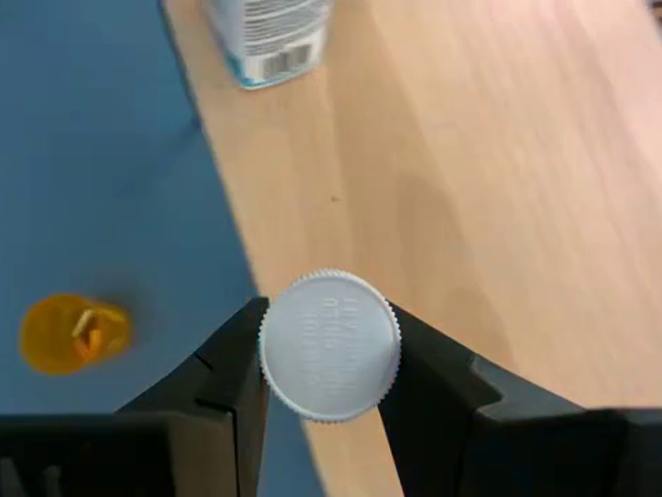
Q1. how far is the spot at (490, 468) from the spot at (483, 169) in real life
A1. approx. 14.0 cm

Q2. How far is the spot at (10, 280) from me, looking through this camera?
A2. approx. 28.3 cm

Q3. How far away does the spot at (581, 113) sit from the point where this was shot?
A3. approx. 18.9 cm

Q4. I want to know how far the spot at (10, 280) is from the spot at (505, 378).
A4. approx. 32.3 cm

